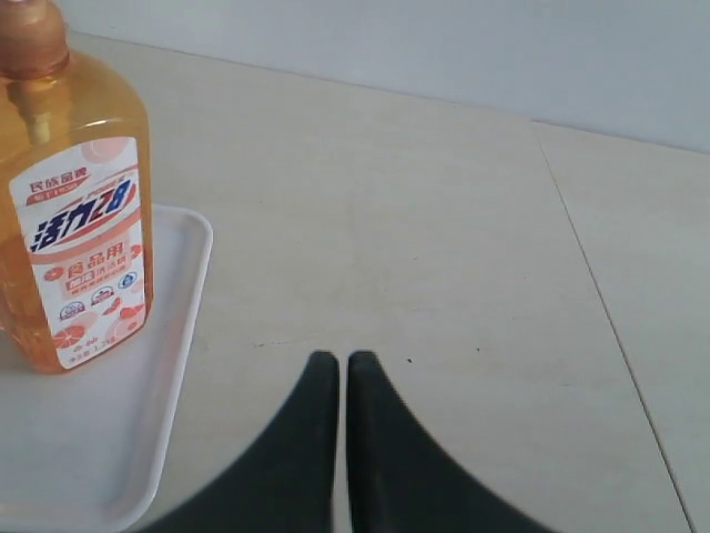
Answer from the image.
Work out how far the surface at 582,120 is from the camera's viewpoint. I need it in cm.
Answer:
74.4 centimeters
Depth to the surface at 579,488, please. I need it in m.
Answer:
0.397 meters
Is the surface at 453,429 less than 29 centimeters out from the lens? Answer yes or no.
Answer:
no
